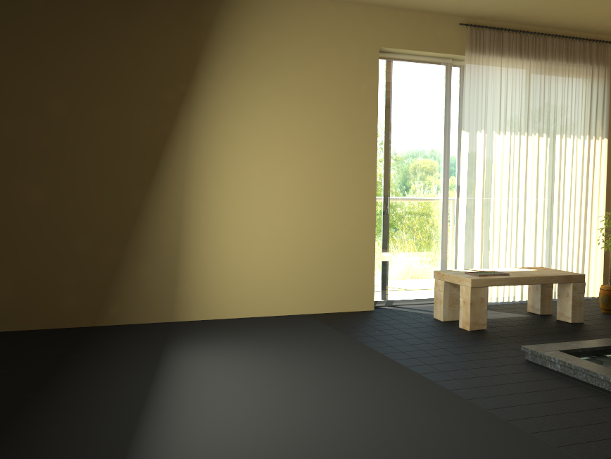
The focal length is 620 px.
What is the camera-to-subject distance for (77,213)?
15.2ft

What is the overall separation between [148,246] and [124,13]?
5.84ft

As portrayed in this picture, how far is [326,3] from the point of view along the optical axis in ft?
17.2

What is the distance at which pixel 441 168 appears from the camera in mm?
5929

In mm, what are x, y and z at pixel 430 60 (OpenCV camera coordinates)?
(1164, -1574, 5804)

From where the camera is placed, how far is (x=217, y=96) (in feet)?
16.2

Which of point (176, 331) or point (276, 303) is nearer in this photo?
point (176, 331)

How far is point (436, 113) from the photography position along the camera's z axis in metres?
5.88

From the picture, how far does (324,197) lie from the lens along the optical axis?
5338 millimetres

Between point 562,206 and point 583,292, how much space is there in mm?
1304

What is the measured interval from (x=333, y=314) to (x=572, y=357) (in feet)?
6.84

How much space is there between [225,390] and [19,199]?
2.30m

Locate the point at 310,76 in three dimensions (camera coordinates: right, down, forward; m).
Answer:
(0.04, -1.29, 5.22)

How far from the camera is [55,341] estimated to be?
13.9ft

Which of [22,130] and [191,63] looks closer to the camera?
[22,130]

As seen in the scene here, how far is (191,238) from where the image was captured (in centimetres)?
495

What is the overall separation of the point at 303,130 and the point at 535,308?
2.56 metres

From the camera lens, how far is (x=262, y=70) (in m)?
5.07

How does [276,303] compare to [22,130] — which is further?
[276,303]

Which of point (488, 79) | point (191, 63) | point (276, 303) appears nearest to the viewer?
point (191, 63)

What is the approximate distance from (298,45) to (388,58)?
0.95m

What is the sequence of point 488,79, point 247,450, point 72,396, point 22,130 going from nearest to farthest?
point 247,450 < point 72,396 < point 22,130 < point 488,79

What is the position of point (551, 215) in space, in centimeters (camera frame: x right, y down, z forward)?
(241, -14, 616)
